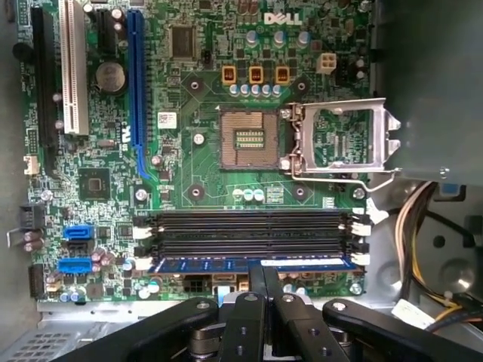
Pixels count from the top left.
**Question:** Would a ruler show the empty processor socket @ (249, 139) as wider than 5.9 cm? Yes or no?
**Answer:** no

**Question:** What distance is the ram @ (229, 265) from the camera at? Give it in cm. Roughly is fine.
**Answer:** Looking through the camera, the ram @ (229, 265) is about 20 cm away.

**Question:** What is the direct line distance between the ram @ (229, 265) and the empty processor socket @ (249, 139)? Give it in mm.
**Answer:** The ram @ (229, 265) and the empty processor socket @ (249, 139) sit about 88 mm from each other.

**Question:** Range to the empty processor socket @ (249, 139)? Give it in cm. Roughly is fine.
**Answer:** The camera is separated from the empty processor socket @ (249, 139) by 21 cm.

